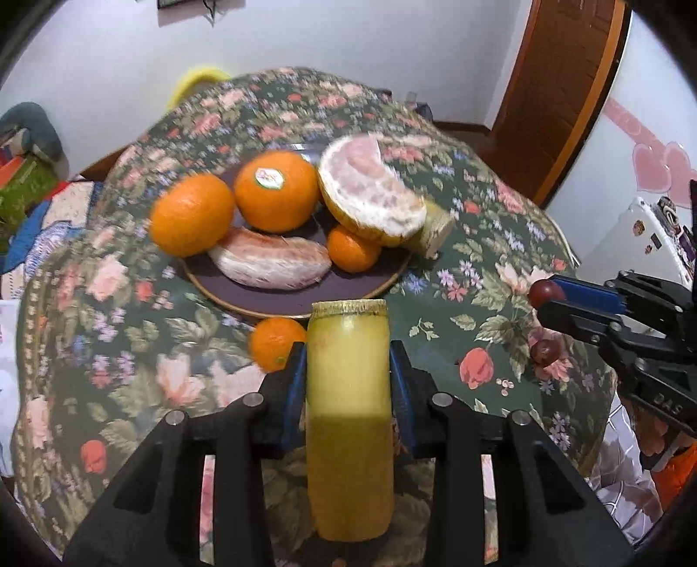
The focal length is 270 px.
[request] Which lies at the greater depth: the spot at pixel (478, 176) or the small mandarin located at (352, 251)?
[reply] the spot at pixel (478, 176)
[request] Less than 10 cm between the lens and the dark plate located at (304, 297)?
[reply] no
[request] For this image, determine the depth of the spot at pixel (525, 90).
[reply] 127.2 cm
[request] Calculate the distance from the loose mandarin located at (275, 343) to the spot at pixel (525, 90).
[reply] 227.8 cm
[request] what depth is the loose mandarin located at (275, 343) at
[reply] 13.2 cm
[request] Does the gap between the lens and the spot at pixel (236, 221) exceed 30 cm?
[reply] no
[request] Tell me the distance from the viewpoint to the spot at pixel (246, 81).
[reply] 42.3 cm
